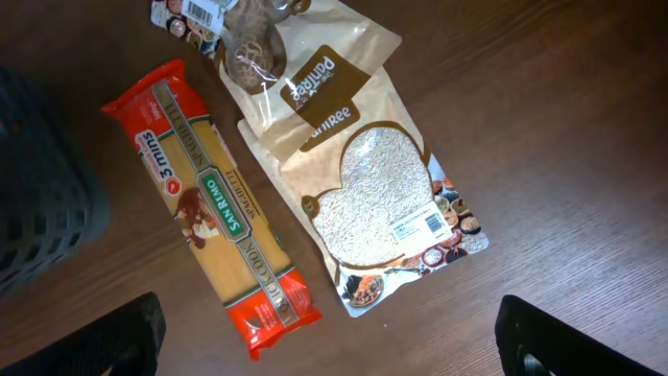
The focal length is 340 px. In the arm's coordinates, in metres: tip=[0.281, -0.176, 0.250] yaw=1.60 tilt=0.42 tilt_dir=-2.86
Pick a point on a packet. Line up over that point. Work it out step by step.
Packet: pixel (159, 110)
Where the gripper would land: (359, 218)
Error right in the picture ≈ -0.203 m
Error up in the picture ≈ 0.107 m
Picture right, in the arm's axes = (cos(yaw), sin(yaw)) = (cos(1.60), sin(1.60)) = (-0.029, 1.000)
Picture up, in the arm's axes = (-sin(yaw), cos(yaw)) = (-1.000, -0.029)
Move = error right × picture right + error up × picture up = -0.203 × (-0.029, 1.000) + 0.107 × (-1.000, -0.029) = (-0.101, -0.206) m
Target = tip + move = (0.281, -0.176) + (-0.101, -0.206) = (0.180, -0.382) m
Length of the move = √((-0.101)² + (-0.206)²) = 0.229 m
Lined up already (within 0.02 m)? 0.229 ≥ 0.02, so no
